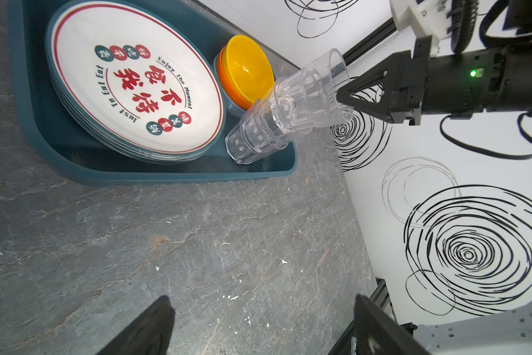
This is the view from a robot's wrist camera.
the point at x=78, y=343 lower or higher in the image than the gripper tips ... Lower.
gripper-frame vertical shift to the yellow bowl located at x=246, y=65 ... 0.10 m up.
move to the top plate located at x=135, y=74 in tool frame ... 0.16 m to the left; 0.09 m up; 0.24 m forward.
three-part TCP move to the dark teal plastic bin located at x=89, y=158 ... 0.19 m to the left; 0.01 m up; 0.16 m forward.
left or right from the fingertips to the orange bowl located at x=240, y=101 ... Left.
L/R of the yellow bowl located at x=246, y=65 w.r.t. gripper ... Left.
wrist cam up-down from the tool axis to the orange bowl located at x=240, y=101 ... 0.05 m up.
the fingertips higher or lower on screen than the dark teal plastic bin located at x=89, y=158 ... Lower.
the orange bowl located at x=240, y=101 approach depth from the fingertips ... 0.31 m.
